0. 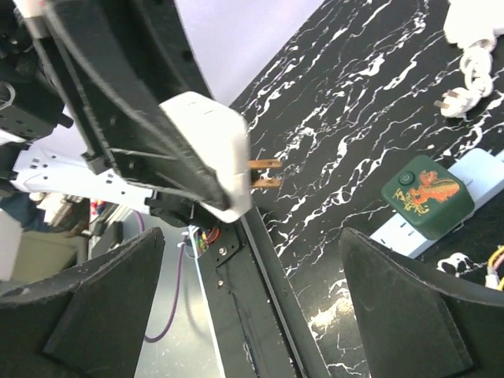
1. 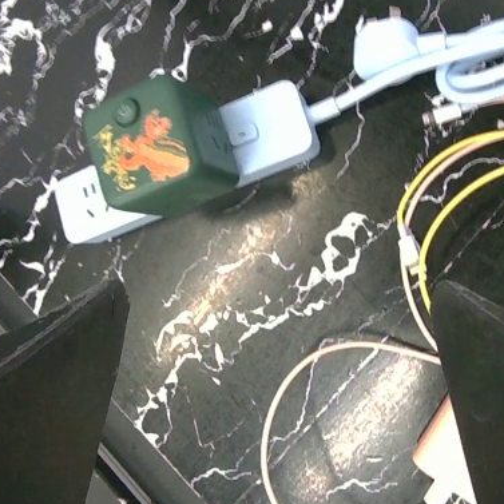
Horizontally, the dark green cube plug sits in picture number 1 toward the left.
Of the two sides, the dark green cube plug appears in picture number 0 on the right.
